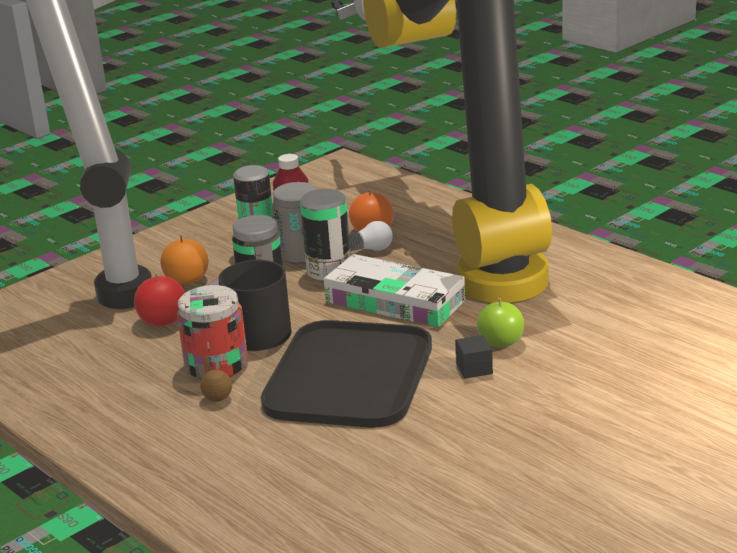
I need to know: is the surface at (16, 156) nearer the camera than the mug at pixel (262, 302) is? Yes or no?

No.

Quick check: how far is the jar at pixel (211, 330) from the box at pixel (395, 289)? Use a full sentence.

Taking depth into account, the jar at pixel (211, 330) and the box at pixel (395, 289) are 0.28 m apart.

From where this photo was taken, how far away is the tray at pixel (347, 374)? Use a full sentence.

As far as I can tell, the tray at pixel (347, 374) is 1.79 m from the camera.

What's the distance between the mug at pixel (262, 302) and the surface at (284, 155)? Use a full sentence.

Going straight from the mug at pixel (262, 302) to the surface at (284, 155) covers 0.37 m.

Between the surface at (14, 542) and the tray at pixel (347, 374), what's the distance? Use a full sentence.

The distance from the surface at (14, 542) to the tray at pixel (347, 374) is 1.17 m.

